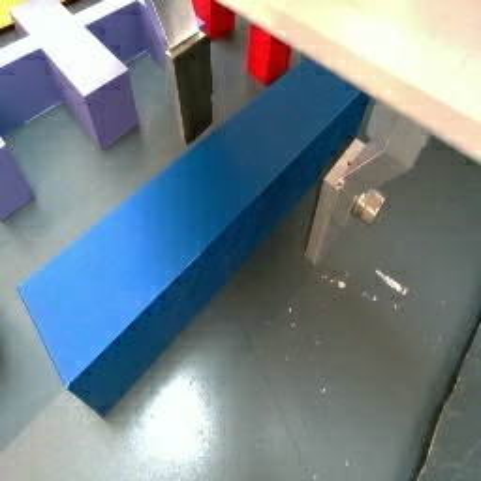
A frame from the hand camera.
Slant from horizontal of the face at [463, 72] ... 56 degrees
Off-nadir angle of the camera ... 35 degrees
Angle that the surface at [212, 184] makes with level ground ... 0 degrees
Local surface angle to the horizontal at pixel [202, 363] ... 0 degrees
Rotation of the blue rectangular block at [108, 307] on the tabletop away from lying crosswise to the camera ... 45 degrees
